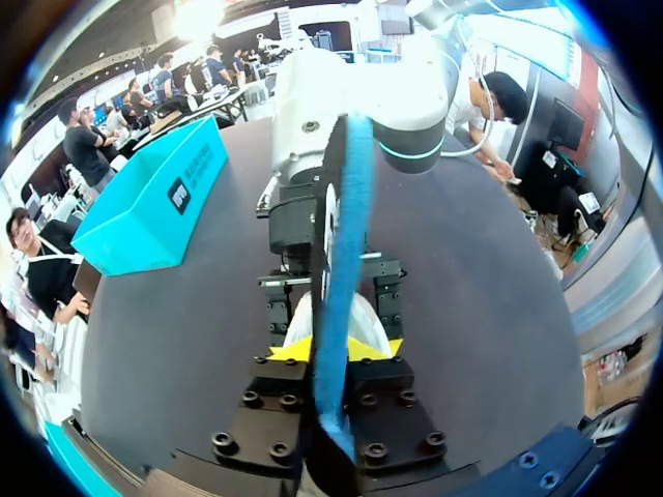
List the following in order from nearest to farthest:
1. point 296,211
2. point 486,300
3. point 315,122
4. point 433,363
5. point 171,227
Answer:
point 296,211 → point 315,122 → point 433,363 → point 486,300 → point 171,227

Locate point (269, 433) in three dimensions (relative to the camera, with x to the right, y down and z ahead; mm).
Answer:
(-19, 56, 49)

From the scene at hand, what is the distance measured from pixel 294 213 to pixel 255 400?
0.112 meters

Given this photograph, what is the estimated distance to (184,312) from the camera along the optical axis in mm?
263

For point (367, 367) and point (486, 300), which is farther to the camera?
point (486, 300)

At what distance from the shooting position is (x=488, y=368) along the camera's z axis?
0.182 m

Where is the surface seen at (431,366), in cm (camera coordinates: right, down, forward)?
(11.1, 12.4, 20.0)

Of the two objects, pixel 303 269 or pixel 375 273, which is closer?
pixel 375 273

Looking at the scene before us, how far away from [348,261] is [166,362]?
0.321 metres

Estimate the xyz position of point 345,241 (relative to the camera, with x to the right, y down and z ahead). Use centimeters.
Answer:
(0.4, -0.3, 6.3)

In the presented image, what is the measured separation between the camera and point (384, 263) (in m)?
0.180

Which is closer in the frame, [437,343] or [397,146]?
[437,343]

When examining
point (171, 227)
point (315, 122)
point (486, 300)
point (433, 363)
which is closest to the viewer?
point (315, 122)

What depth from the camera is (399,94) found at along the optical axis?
0.563 feet

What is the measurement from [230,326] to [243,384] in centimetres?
7.7

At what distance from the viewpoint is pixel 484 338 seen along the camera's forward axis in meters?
0.204

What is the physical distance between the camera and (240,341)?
23.6 cm

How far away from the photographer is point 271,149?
1.664 feet

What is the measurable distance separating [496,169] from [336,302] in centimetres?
125.9

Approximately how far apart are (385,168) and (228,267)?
0.344 metres

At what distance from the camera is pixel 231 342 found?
9.29 inches

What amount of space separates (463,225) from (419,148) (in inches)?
6.15

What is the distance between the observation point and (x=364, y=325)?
13.8cm
